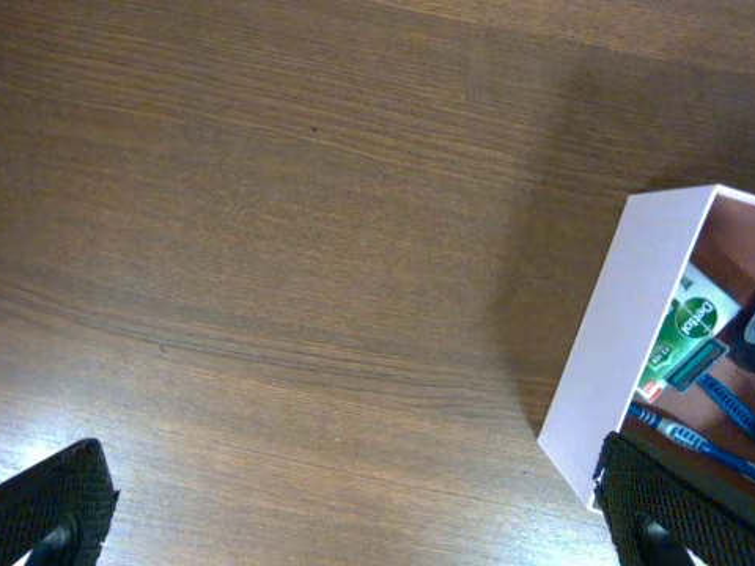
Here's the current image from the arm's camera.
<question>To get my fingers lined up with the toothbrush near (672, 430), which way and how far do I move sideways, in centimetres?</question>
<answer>It's 22.3 centimetres right.</answer>
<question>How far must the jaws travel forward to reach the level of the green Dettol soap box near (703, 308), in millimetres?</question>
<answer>Roughly 222 millimetres ahead of the tips.</answer>
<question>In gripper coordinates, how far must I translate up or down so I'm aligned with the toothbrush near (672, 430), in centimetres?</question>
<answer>You'd move 18.2 centimetres down.</answer>
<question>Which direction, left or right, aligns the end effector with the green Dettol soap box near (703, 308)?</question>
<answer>The answer is right.</answer>
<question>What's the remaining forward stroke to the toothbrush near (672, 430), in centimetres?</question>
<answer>Approx. 21.1 centimetres.</answer>
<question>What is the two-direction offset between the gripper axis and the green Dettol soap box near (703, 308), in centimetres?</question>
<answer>It's 22.4 centimetres right and 8.9 centimetres down.</answer>
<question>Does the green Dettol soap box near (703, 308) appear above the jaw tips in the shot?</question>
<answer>Yes.</answer>
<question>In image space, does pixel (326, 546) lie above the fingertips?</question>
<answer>No.</answer>
